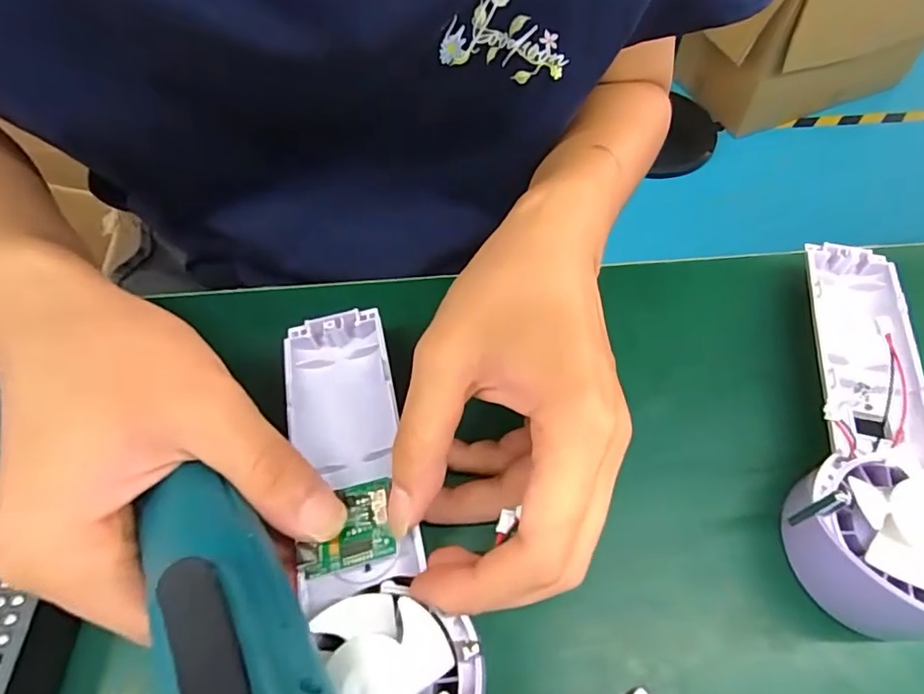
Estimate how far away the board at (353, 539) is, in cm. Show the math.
Edges: (297, 563), (395, 538)
Real span ≈ 3.6 cm
Apparent span = √((395 − 297)² + (563 − 538)²) = 101 px
Focal length ≈ 520 px
Depth = focal length × real span ÷ apparent span = 520 × 3.6 ÷ 101 = 18.5 cm
